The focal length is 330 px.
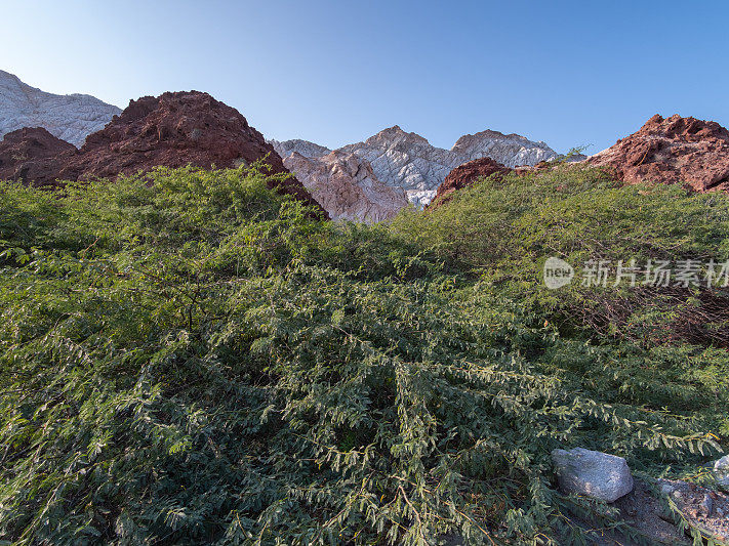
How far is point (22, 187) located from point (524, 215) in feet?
25.0

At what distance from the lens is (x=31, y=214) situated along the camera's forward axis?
4060 mm

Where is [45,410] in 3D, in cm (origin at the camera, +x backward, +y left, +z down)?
(-159, 156, 67)

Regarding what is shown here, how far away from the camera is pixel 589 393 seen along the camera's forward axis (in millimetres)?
2651

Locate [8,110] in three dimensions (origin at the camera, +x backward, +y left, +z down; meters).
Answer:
(-28.08, 30.75, -14.09)

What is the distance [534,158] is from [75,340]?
47210 millimetres

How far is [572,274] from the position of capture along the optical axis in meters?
3.56

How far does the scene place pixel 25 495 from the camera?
4.11ft

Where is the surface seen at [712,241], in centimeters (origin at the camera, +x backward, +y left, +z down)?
(-416, -433, -40)

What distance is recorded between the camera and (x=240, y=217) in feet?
14.0

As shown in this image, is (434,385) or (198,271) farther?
(198,271)

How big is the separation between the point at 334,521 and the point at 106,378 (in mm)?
1410

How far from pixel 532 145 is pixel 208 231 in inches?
1889

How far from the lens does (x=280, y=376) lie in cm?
219

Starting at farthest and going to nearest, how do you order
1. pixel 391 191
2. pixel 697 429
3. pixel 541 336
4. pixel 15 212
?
pixel 391 191, pixel 15 212, pixel 541 336, pixel 697 429

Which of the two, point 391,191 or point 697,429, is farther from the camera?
point 391,191

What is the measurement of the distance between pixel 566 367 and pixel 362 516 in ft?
7.13

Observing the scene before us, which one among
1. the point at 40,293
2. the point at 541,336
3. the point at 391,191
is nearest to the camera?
the point at 40,293

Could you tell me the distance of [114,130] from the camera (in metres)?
8.24

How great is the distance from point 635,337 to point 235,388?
3.79m

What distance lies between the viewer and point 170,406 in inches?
67.3

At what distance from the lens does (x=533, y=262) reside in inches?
160

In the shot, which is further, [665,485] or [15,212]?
[15,212]
